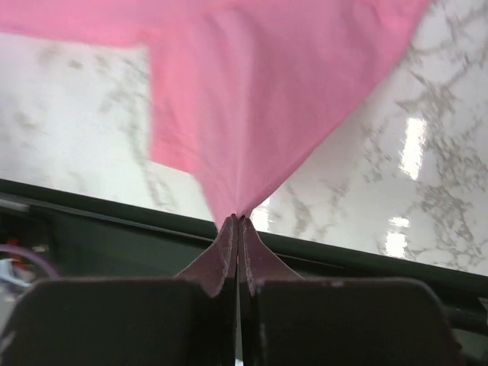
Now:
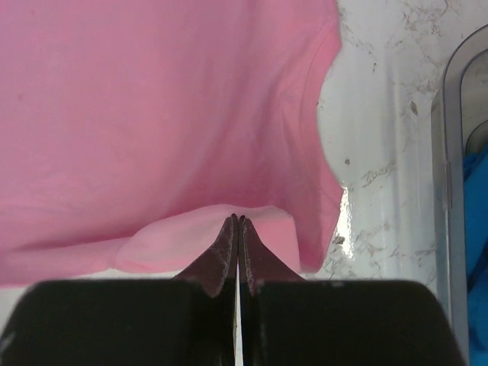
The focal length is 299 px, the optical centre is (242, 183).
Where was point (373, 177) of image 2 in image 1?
out of view
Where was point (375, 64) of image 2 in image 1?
out of view
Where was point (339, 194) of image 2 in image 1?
out of view
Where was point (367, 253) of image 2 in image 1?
out of view
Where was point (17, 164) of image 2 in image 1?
out of view
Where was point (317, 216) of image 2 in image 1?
out of view
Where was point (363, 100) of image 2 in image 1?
out of view
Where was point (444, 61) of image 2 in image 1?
out of view
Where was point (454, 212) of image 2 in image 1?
out of view
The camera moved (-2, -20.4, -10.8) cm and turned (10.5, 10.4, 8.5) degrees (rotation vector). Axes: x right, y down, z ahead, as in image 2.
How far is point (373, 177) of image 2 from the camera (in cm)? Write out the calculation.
In image 1: out of view, so can't triangulate
Depth by eye ~ 30.2 cm
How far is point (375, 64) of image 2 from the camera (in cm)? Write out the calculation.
In image 1: out of view, so can't triangulate
Depth by eye ~ 29.1 cm
